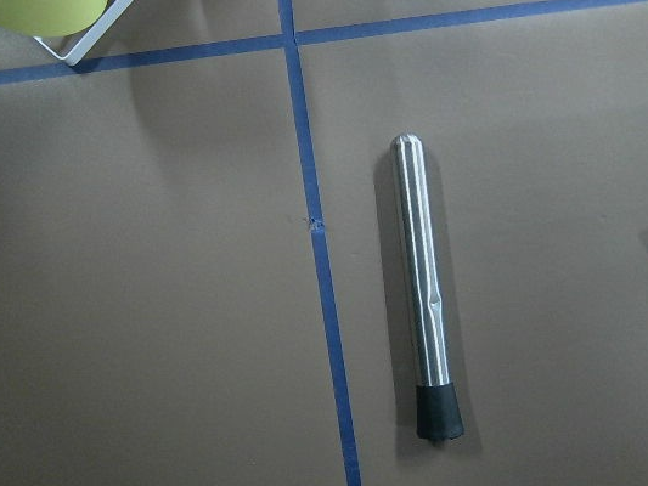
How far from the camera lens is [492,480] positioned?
1.306 feet

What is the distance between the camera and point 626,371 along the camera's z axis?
402mm

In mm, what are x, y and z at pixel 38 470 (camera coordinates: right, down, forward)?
(-195, 156, 390)

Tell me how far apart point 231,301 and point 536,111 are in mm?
258

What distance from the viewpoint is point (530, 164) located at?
0.405 meters

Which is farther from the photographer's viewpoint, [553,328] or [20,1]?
[553,328]

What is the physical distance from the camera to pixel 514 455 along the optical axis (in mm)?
399

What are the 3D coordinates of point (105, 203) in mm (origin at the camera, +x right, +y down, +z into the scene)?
(-152, -28, 396)

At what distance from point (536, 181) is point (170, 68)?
273 millimetres

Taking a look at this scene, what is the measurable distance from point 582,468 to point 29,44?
49.2 cm

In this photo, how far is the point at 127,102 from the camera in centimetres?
39.9

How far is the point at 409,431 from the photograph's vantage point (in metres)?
0.398

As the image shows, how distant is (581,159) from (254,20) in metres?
0.256

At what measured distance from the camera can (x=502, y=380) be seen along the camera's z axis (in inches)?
15.75

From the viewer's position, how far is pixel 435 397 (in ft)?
1.251

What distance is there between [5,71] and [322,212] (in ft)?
0.795

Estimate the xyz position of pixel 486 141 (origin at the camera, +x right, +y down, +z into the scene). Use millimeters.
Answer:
(117, -73, 404)

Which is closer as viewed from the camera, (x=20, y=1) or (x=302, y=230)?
(x=20, y=1)

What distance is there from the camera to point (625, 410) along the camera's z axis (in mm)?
401

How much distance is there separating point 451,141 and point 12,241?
0.315 m
